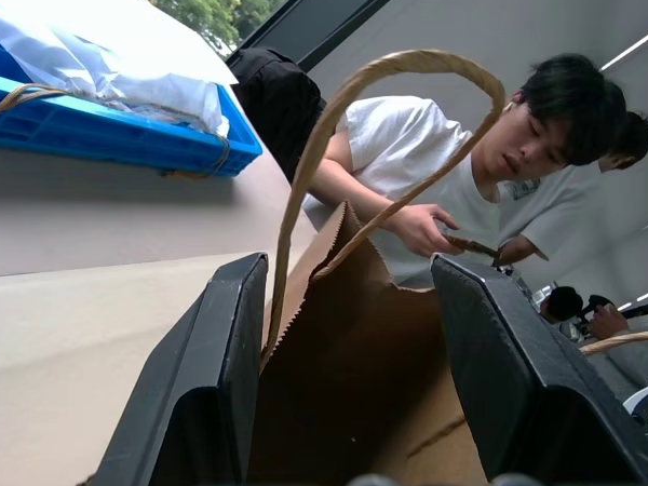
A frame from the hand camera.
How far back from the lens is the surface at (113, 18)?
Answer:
It's roughly 37.3 centimeters from the lens.
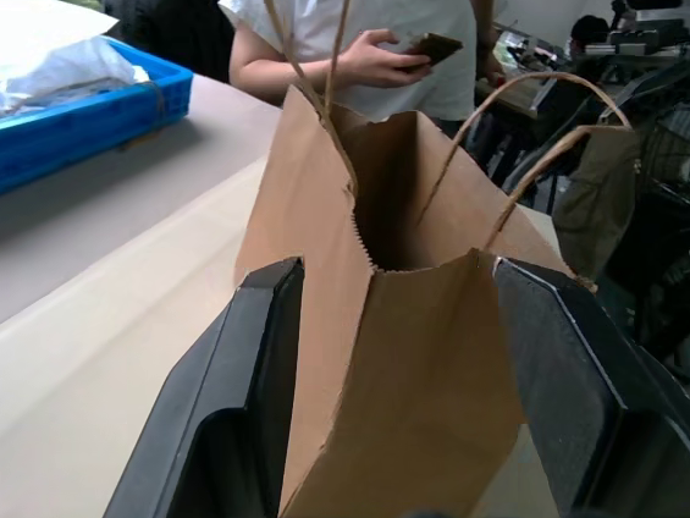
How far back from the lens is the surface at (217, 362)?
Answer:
It's roughly 6.7 centimeters from the lens.
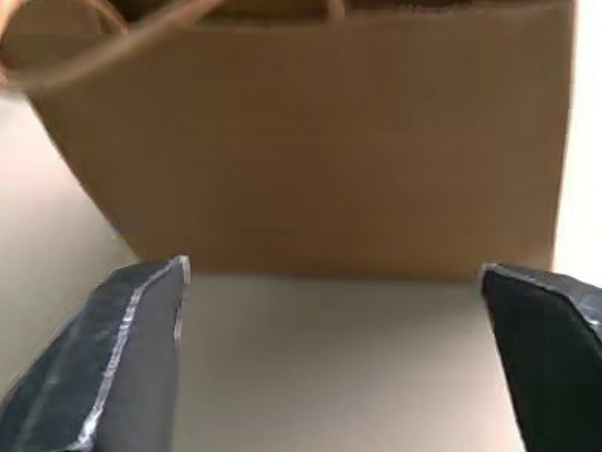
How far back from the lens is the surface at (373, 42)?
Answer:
It's roughly 18.2 centimeters from the lens.
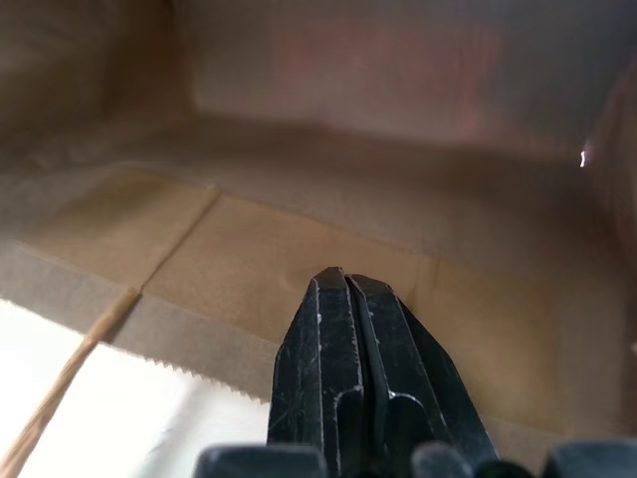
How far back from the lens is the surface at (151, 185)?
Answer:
It's roughly 17.0 centimeters from the lens.
